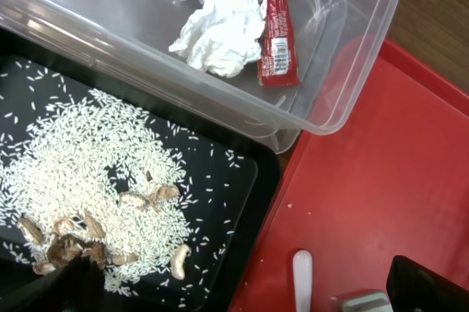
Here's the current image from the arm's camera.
Identify whether the white tissue is left or right of the gripper in the image.
(A) right
(B) left
-> (B)
How much more must the gripper move forward for its fingers to be level with the white tissue?
(A) 21.0 centimetres
(B) 10.2 centimetres
-> (A)
